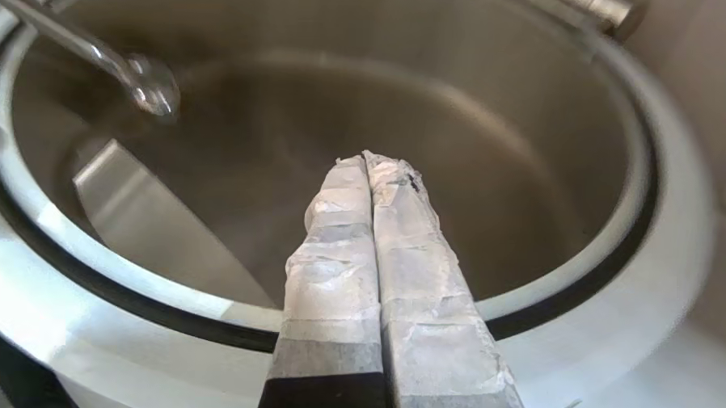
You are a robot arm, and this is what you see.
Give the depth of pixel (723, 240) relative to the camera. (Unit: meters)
Approx. 0.353 m
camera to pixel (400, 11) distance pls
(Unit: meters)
Approx. 0.358 m
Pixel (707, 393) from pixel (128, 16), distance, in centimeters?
Approx. 31.8 cm
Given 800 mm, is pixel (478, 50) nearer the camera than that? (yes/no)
Yes
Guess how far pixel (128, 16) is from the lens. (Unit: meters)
Approx. 0.287 m
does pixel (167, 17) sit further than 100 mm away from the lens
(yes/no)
Yes
